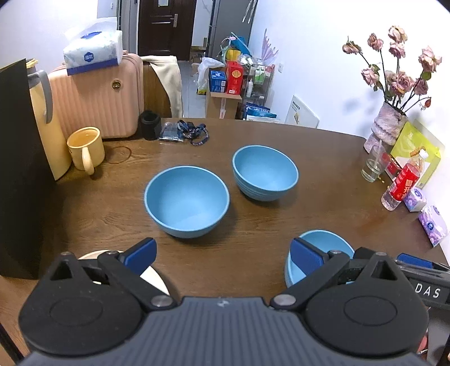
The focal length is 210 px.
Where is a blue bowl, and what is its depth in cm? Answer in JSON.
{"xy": [186, 200], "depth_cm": 43.2}
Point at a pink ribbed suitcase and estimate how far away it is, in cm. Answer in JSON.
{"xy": [105, 99], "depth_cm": 46.0}
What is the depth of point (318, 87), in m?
1.24
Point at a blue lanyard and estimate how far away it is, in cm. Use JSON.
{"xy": [191, 132], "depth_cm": 61.0}
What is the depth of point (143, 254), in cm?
11.8
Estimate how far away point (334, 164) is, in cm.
64.3
